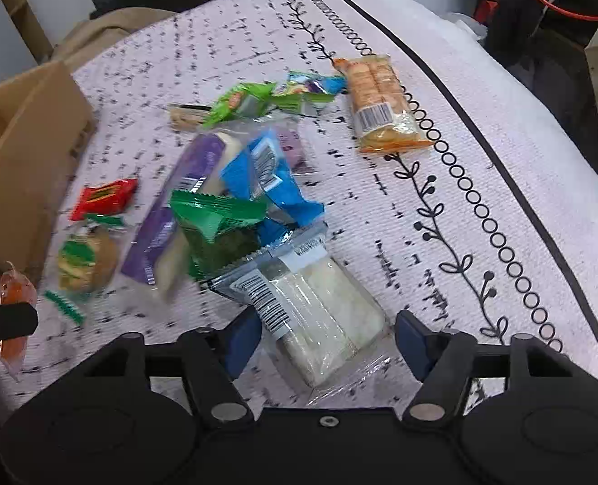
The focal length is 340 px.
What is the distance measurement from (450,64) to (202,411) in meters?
0.291

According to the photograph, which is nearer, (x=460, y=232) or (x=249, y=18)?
(x=460, y=232)

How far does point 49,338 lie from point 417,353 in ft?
0.842

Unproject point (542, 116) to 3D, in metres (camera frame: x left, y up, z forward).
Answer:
(-0.193, 0.101, 0.204)

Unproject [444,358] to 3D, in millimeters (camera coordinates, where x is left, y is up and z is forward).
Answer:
(-36, -30, 76)

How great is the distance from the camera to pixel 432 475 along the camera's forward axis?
0.131 feet

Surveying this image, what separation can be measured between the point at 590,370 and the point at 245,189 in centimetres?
22.2

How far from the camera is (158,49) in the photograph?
356 millimetres

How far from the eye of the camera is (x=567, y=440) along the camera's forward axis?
0.036 m

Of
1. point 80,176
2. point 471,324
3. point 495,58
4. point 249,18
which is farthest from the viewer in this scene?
point 495,58

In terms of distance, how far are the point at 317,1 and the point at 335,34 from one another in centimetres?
9.2

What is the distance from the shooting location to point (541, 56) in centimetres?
47.4

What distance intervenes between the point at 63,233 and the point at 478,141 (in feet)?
1.125

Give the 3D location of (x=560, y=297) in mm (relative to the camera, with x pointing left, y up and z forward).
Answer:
(-150, -34, 150)

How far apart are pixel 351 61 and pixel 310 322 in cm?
20.1

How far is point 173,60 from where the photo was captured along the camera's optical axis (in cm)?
32.9

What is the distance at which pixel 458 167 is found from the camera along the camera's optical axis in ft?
0.654

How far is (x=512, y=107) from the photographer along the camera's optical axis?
0.685 feet

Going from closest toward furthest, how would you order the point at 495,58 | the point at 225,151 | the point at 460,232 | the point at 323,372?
the point at 323,372
the point at 460,232
the point at 225,151
the point at 495,58

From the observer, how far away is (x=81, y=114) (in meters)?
0.271

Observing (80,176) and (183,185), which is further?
(80,176)

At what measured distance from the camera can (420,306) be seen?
0.556 feet

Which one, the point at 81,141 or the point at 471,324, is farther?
the point at 81,141
